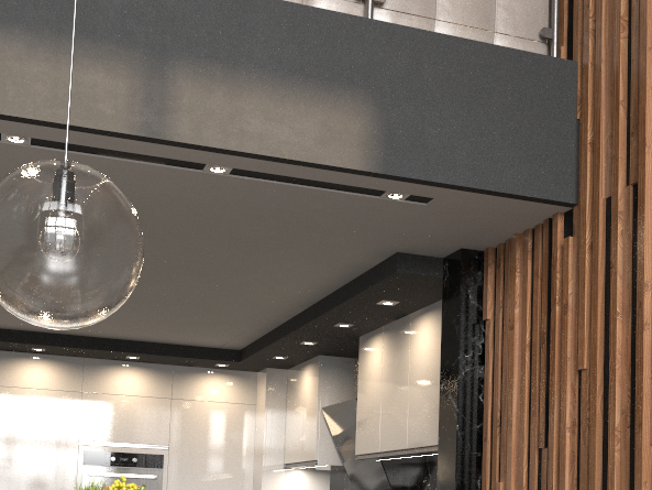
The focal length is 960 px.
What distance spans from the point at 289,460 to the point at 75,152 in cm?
457

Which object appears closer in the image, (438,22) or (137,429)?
(438,22)

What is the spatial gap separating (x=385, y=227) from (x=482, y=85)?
2.54 ft

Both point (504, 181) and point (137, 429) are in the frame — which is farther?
point (137, 429)

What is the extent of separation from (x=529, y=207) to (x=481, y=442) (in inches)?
45.5

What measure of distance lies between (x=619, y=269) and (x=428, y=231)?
41.3 inches

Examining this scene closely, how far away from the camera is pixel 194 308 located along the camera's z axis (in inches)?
249

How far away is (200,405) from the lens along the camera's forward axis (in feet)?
26.5

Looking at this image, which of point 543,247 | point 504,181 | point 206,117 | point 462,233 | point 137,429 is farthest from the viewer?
point 137,429

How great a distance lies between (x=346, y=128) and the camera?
3.78 meters

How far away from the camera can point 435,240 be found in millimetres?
4616

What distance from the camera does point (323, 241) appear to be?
4703mm

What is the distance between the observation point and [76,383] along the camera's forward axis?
780 cm

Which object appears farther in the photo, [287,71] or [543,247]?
[543,247]

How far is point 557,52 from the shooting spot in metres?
4.27

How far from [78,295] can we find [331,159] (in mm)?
2467

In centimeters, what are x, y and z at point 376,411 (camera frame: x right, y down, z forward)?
(32, 104, 604)

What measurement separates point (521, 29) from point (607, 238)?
3.26 feet

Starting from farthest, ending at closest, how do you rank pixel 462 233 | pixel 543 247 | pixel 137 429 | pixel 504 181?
pixel 137 429, pixel 462 233, pixel 543 247, pixel 504 181

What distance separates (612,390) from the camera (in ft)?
11.7

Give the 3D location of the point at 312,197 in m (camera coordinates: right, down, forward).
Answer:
(-0.05, -0.19, 4.09)

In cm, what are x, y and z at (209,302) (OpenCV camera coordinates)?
(-74, 36, 611)

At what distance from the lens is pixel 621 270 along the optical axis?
3669 mm
